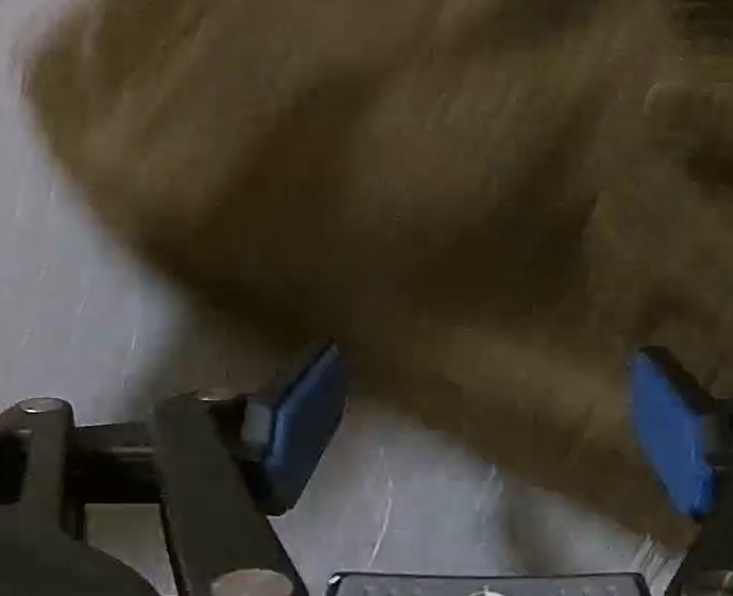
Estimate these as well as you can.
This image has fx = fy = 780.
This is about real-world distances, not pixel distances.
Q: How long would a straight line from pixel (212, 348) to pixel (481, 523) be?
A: ~149 mm.
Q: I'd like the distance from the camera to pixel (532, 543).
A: ~224 mm.
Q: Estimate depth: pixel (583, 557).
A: ~213 mm.
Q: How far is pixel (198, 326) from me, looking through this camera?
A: ~348 mm.
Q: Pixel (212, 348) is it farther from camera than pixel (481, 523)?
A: Yes.
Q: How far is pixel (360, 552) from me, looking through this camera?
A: ~256 mm.
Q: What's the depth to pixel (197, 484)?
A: ~84 mm.
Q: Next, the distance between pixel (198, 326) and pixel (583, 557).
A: ~200 mm.
